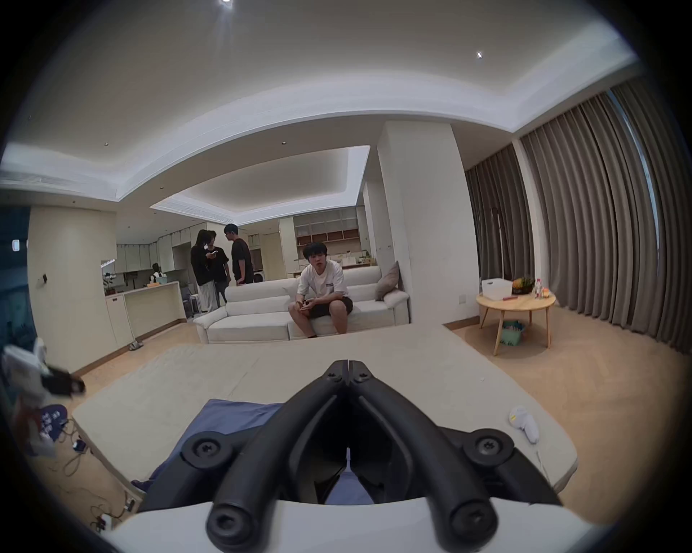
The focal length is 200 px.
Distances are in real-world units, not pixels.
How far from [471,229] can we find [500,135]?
1.644m

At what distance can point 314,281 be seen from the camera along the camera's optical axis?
2089 mm

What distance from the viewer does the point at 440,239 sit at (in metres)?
1.922

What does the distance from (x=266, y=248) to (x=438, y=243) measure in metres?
6.334

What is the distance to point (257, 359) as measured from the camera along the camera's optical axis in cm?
101.4

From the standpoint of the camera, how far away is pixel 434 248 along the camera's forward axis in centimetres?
193.3

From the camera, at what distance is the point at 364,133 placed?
2.045m

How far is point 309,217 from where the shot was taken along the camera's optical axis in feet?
19.714

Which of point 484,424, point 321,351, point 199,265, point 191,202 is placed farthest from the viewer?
point 191,202

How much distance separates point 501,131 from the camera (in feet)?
5.680

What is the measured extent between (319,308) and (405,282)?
98.1 cm

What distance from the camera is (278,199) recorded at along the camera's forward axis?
17.007 feet

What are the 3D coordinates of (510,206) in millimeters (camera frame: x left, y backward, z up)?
(-2628, -2447, 1118)

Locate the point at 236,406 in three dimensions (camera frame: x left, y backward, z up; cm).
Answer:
(40.9, -60.3, -49.0)

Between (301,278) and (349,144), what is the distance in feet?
5.878

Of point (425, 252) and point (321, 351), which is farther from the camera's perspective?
point (425, 252)

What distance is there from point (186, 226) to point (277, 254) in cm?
328.3

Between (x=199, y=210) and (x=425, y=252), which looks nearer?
(x=425, y=252)

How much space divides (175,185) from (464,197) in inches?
149.55

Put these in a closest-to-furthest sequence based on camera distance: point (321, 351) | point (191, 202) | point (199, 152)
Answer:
point (321, 351) → point (199, 152) → point (191, 202)

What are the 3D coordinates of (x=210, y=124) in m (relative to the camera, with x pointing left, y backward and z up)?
(1.545, -1.574, 1.738)

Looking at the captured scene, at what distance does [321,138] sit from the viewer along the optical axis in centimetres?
204.5
